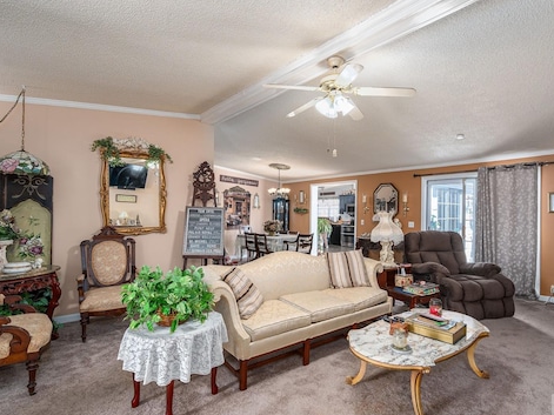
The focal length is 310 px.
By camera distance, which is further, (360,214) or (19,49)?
(360,214)

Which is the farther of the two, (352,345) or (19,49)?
(19,49)

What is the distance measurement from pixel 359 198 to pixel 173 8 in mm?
6449

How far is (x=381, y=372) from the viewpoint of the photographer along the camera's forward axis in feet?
8.50

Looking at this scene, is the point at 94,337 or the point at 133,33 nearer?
the point at 133,33

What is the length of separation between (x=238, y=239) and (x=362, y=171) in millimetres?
3697

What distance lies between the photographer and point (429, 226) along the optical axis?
6424 millimetres

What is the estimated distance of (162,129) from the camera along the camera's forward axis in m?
4.36

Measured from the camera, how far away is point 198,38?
249 cm

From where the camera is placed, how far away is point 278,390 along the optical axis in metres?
2.35

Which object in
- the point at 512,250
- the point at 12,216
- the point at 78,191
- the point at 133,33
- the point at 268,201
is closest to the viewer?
the point at 133,33

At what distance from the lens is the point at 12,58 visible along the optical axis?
2.88m

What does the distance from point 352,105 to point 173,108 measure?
2.67m

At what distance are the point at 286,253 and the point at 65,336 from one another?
8.18 ft

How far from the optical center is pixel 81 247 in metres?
3.66

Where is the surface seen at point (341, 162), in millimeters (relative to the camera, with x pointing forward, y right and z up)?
(7032, 1508, 1013)

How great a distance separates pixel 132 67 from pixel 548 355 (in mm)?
4843

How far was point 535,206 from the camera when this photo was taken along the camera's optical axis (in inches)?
193

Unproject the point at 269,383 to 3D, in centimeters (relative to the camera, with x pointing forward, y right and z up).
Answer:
(245, -4, -140)

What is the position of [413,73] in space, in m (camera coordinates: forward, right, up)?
(2.95, 1.33, 1.29)

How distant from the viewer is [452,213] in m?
6.24

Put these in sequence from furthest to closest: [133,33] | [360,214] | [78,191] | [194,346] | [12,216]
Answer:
[360,214] > [78,191] > [12,216] > [133,33] > [194,346]

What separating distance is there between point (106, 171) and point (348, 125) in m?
3.39
